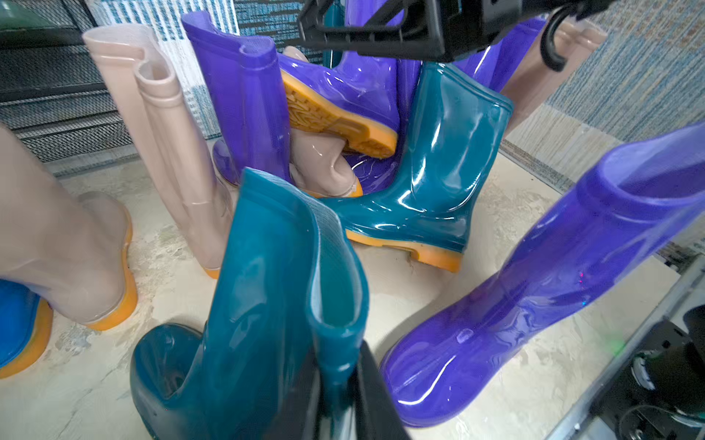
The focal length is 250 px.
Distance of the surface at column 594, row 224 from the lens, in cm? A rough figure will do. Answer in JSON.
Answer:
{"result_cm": 16}
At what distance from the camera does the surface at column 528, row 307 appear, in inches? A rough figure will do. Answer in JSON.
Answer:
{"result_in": 8}
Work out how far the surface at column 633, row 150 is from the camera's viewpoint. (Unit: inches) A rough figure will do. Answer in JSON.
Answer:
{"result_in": 6}
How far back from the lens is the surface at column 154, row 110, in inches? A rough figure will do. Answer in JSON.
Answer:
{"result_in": 8}
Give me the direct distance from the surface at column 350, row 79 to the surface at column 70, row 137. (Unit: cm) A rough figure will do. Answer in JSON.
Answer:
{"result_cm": 56}
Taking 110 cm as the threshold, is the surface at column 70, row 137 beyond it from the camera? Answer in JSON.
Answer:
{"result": false}
